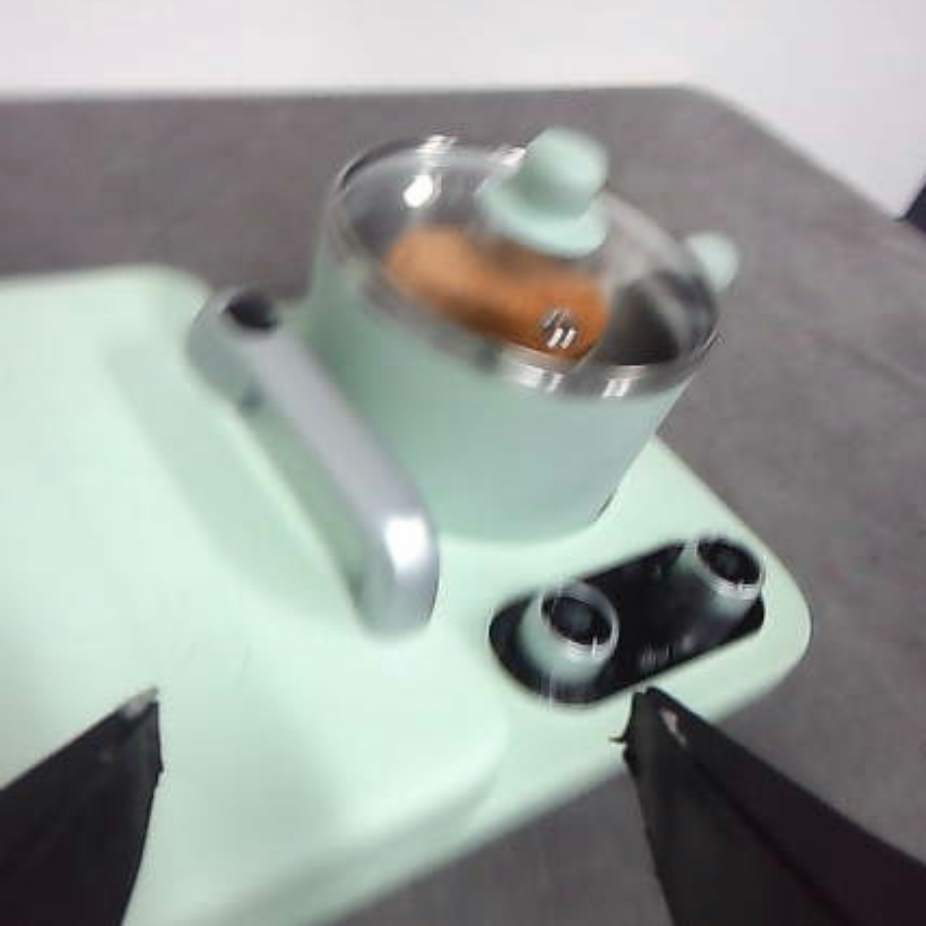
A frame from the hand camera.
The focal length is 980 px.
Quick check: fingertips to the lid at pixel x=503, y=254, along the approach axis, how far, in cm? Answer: That'd be 27.1 centimeters.
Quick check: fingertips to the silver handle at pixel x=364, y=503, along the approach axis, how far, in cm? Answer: That'd be 16.3 centimeters.
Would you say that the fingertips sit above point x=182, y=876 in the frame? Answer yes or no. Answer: Yes.
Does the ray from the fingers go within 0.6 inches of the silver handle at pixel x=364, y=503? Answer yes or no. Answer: No.
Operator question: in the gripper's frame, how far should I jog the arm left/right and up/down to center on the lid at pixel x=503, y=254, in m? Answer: Aligning the claw with the lid at pixel x=503, y=254 in the end effector's frame takes 0.039 meters to the right and 0.024 meters up.
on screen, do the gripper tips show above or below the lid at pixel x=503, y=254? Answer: The gripper tips appear below the lid at pixel x=503, y=254 in the picture.
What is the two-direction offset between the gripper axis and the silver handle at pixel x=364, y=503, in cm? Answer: Shift 1.0 centimeters to the left and 3.4 centimeters down.
